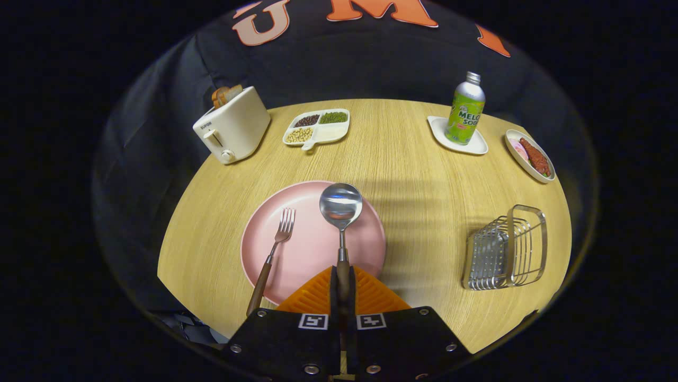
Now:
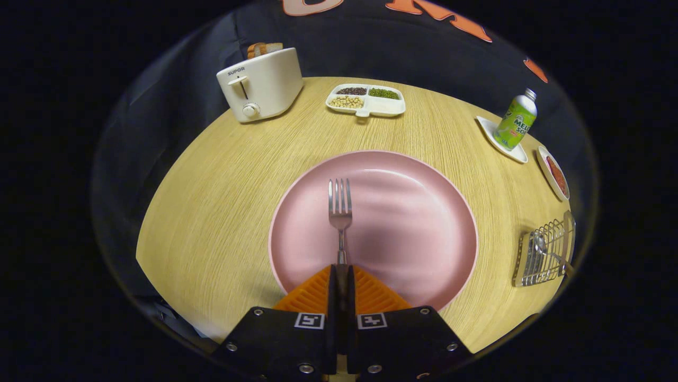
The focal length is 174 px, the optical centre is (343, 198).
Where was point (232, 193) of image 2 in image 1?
[223, 222]
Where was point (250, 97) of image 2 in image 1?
[224, 144]
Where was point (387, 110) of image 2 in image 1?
[331, 136]
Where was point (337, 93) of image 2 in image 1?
[294, 126]
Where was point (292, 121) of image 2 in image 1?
[260, 160]
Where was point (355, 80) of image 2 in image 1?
[313, 106]
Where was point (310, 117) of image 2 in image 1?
[273, 154]
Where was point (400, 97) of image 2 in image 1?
[347, 118]
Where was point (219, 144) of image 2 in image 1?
[210, 183]
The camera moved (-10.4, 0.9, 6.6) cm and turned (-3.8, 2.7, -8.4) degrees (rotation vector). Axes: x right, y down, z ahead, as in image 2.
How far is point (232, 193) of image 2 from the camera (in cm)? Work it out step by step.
In image 1: (223, 222)
Lens distortion: too large to triangulate
Depth ~ 21.9 cm
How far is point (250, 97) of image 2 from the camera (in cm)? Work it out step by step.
In image 1: (224, 144)
Lens distortion: too large to triangulate
Depth ~ 23.8 cm
